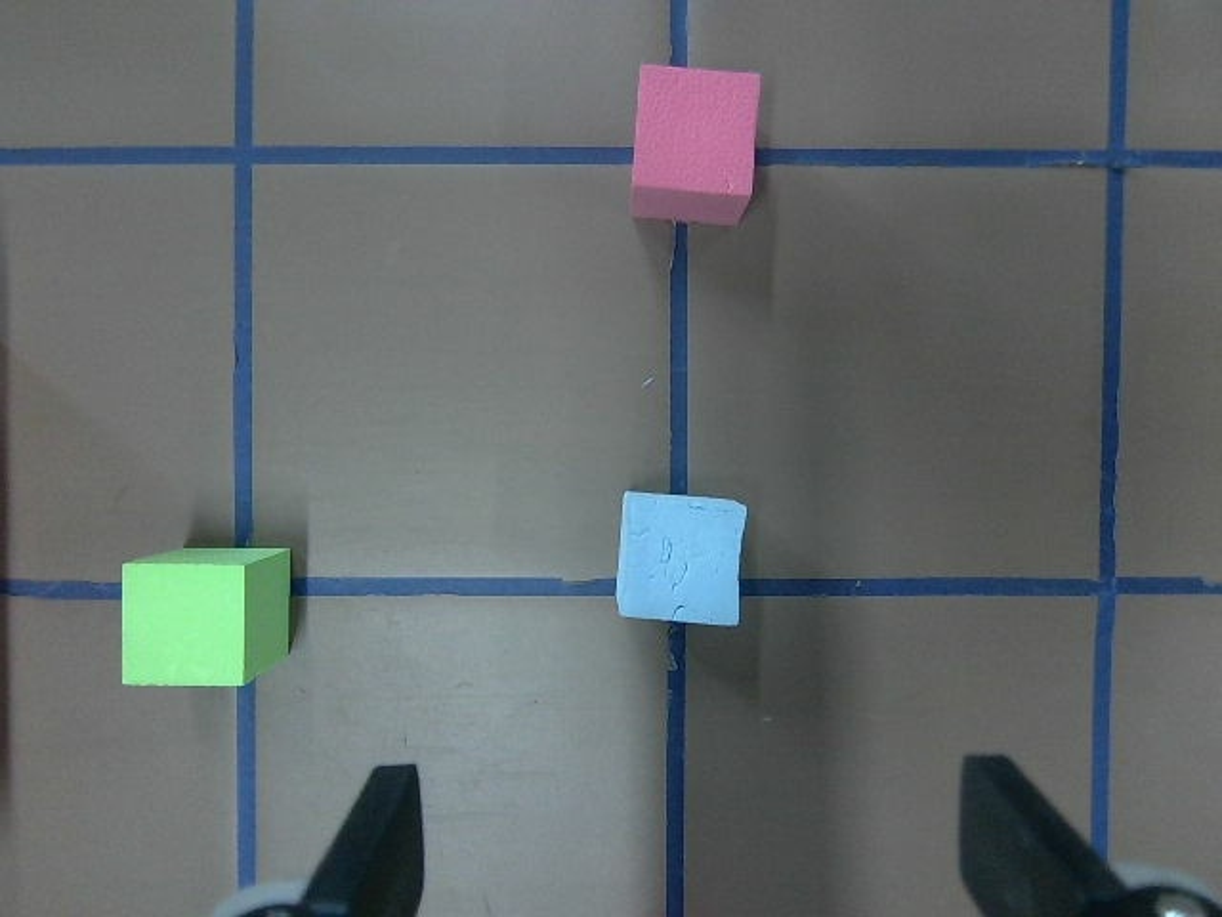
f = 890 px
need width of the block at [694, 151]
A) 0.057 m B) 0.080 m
A) 0.057 m
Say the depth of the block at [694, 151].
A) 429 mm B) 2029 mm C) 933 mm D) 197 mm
A) 429 mm
